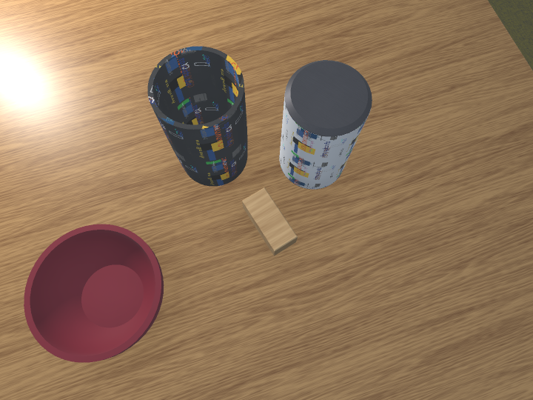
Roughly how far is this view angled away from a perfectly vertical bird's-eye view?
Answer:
19°
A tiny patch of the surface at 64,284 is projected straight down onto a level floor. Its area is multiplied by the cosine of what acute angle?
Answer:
54°
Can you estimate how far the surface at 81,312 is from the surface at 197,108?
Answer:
21.3 cm
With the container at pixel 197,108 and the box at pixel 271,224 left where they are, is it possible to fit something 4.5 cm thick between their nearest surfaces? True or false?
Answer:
false
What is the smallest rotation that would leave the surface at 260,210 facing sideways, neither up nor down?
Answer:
90°
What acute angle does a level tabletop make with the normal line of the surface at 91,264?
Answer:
44°
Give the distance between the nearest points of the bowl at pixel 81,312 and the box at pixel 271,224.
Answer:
9.2 cm
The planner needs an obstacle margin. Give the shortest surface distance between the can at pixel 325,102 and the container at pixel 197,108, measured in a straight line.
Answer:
3.1 cm
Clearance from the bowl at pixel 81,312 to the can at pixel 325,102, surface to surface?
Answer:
14.2 cm
